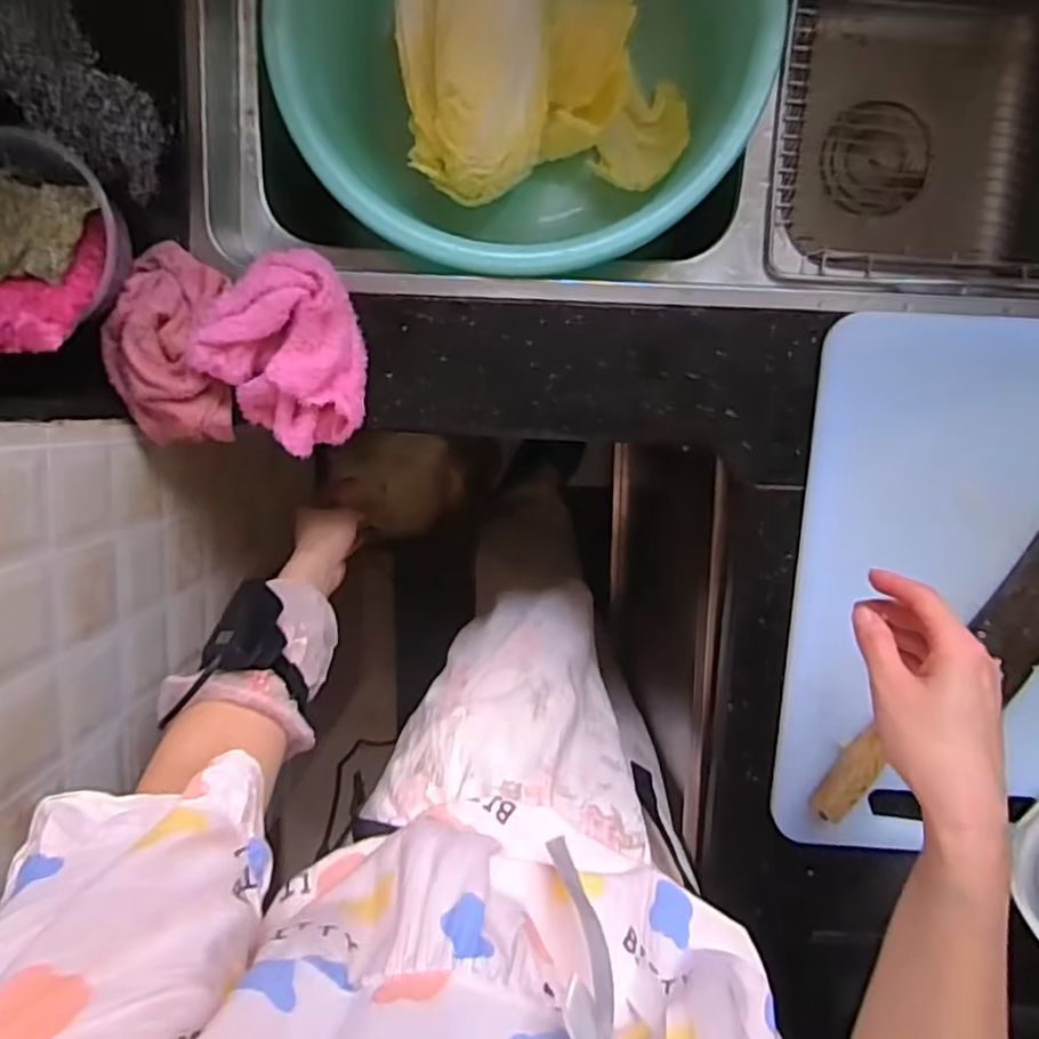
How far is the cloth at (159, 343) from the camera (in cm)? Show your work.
Endpoints: (160, 243), (170, 443)
True size: about 15.4 cm
Size in pixels = sqrt((170 - 160)^2 + (443 - 243)^2) = 200 px
Focal length: about 710 px
Distance = focal length * true size / size in pixels = 710 * 15.4 / 200 = 54.7 cm
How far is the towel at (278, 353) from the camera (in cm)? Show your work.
Endpoints: (227, 287), (361, 425)
True size: about 14.7 cm
Size in pixels = sqrt((361 - 227)^2 + (425 - 287)^2) = 192 px
Distance = focal length * true size / size in pixels = 710 * 14.7 / 192 = 54.4 cm
